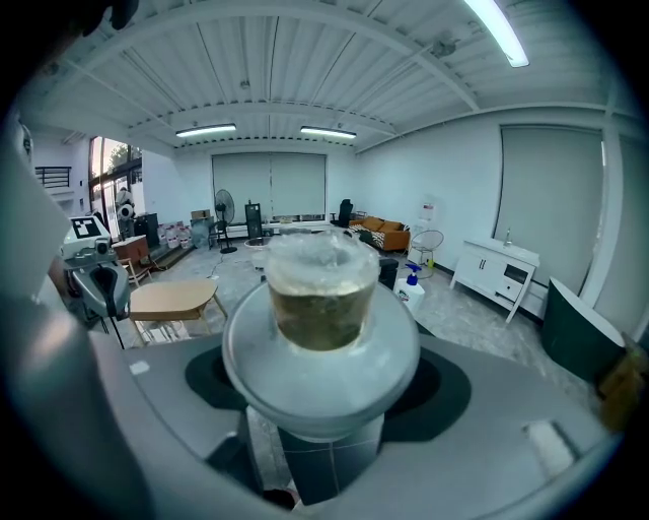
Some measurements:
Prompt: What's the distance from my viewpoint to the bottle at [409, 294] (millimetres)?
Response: 407

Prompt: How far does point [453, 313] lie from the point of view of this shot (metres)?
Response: 1.442

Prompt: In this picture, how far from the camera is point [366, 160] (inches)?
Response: 169.1

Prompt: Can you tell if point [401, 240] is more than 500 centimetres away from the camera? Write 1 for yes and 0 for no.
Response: 0

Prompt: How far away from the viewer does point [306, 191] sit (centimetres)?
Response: 488.3

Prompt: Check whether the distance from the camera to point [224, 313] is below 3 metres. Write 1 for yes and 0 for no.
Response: 1

